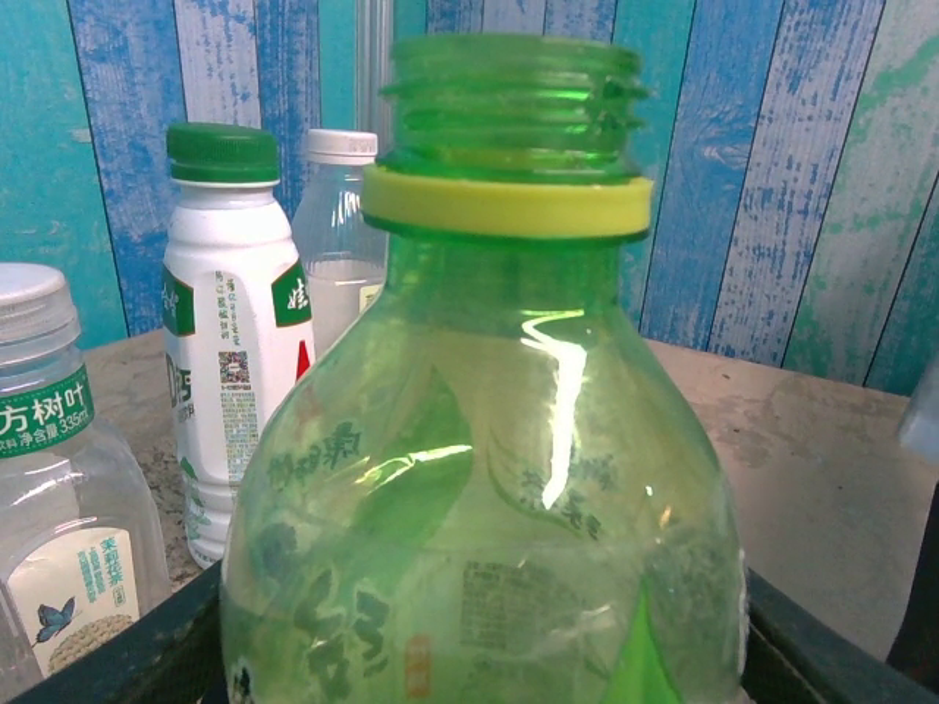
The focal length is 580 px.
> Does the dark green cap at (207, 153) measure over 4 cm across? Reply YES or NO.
NO
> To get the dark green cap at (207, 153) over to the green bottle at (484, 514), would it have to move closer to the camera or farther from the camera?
closer
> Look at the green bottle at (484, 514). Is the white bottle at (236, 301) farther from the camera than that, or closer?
farther
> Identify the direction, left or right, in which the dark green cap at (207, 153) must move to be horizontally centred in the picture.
right
